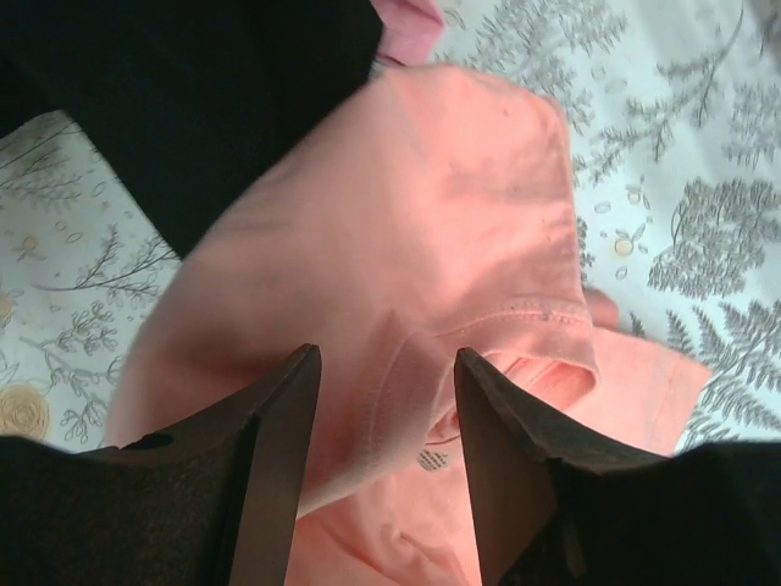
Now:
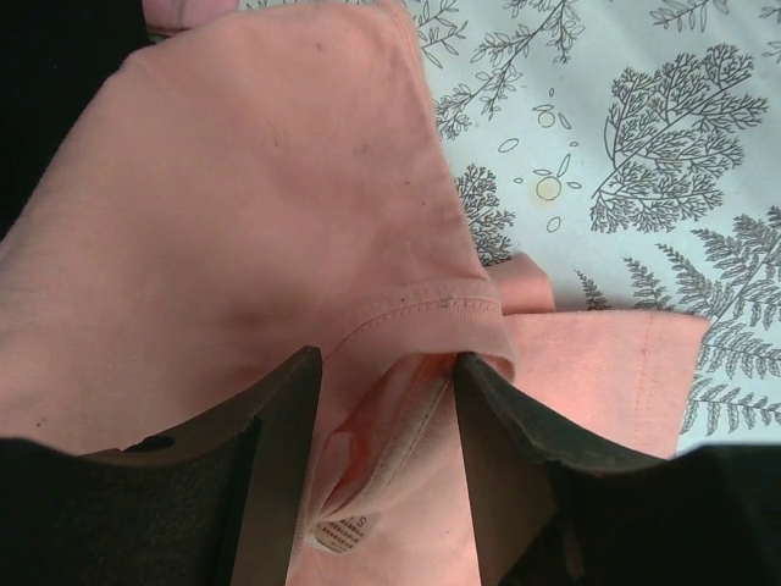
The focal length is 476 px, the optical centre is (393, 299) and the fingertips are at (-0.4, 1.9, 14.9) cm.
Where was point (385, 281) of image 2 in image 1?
[502, 290]
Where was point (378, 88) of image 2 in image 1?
[536, 152]
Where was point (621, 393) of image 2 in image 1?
[650, 410]
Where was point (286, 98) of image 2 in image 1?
[470, 138]
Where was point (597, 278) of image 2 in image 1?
[643, 321]
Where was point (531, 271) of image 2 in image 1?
[606, 304]
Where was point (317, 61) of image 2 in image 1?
[500, 121]
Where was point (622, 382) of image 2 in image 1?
[652, 402]
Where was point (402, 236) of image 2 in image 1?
[525, 258]
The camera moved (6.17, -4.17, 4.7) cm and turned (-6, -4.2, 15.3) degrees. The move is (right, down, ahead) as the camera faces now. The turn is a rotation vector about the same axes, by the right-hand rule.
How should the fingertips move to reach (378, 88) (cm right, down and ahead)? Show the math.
Same point in image 1: (536, 152)
Lens distortion: small
Without the rotation = (536, 152) rotated by (6, 4.2, -15.3) degrees = (528, 52)
Disparity in x = 528 − 378 = 150 px
Pixels from centre = 528 − 393 = 135 px
Depth = (focal length × move right − pixels from centre × move ahead) ÷ disparity = (476 × 6.17 − 135 × 4.7) ÷ 150 = (2936.92 − 634.5) ÷ 150 = 2302.42 ÷ 150 = 15.3 cm
Right of the camera = (x − centre x) × depth ÷ focal length = (378 − 393) × 15.3 ÷ 476 = -0.5 cm
Down from the camera = (y − centre y) × depth ÷ focal length = (88 − 299) × 15.3 ÷ 476 = -6.8 cm
Offset = (right, down, depth) − fingertips = (-0.5, -6.8, 15.3) − (-0.4, 1.9, 14.9) = (-0.1, -8.7, 0.4) cm
Between the fingers? no
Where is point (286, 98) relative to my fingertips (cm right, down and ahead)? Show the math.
Same point in image 1: (470, 138)
Lens distortion: small
Without the rotation = (470, 138) rotated by (6, 4.2, -15.3) degrees = (455, 58)
Disparity in x = 455 − 286 = 169 px
Pixels from centre = 455 − 393 = 62 px
Depth = (focal length × move right − pixels from centre × move ahead) ÷ disparity = (476 × 6.17 − 62 × 4.7) ÷ 169 = (2936.92 − 291.4) ÷ 169 = 2645.52 ÷ 169 = 15.7 cm
Right of the camera = (x − centre x) × depth ÷ focal length = (286 − 393) × 15.7 ÷ 476 = -3.5 cm
Down from the camera = (y − centre y) × depth ÷ focal length = (98 − 299) × 15.7 ÷ 476 = -6.6 cm
Offset = (right, down, depth) − fingertips = (-3.5, -6.6, 15.7) − (-0.4, 1.9, 14.9) = (-3.1, -8.5, 0.8) cm
Between the fingers? no
